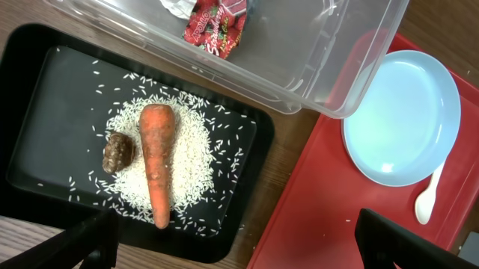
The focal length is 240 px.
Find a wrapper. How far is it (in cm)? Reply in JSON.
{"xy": [213, 27], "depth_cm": 26.1}
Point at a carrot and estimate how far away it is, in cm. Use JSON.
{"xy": [156, 161], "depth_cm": 25.9}
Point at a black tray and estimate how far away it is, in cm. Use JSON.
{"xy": [37, 89], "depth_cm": 25.6}
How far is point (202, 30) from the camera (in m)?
0.262
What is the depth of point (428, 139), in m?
0.350
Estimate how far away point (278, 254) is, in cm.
33.3
